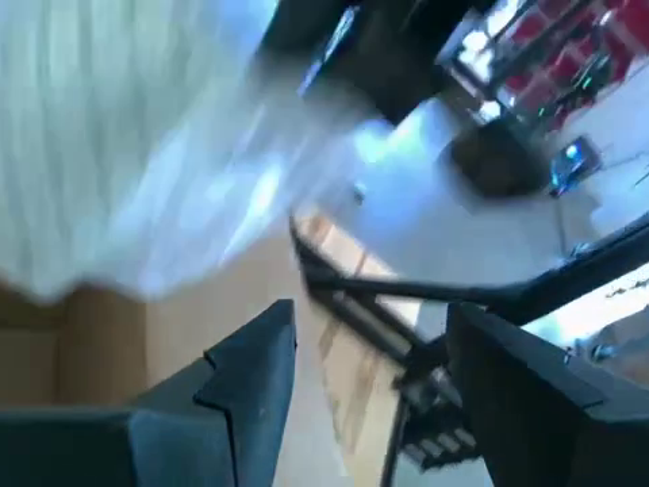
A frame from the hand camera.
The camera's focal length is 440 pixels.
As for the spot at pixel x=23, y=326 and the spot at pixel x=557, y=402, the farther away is the spot at pixel x=23, y=326.
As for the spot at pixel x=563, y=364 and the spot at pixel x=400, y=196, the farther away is the spot at pixel x=400, y=196.
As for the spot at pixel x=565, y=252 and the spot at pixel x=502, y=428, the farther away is the spot at pixel x=565, y=252.
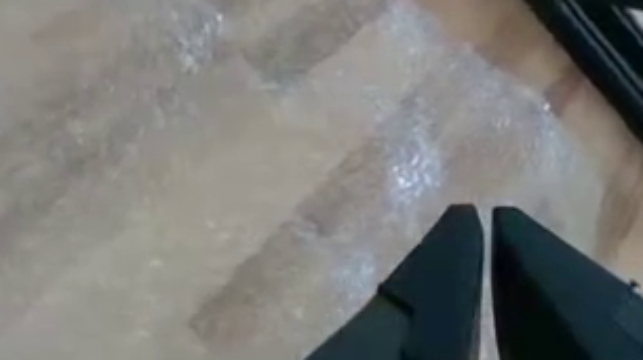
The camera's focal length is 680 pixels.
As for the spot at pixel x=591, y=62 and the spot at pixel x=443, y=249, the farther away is the spot at pixel x=591, y=62.
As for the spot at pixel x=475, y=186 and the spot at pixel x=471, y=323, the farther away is the spot at pixel x=475, y=186.
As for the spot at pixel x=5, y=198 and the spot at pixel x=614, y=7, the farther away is the spot at pixel x=614, y=7.
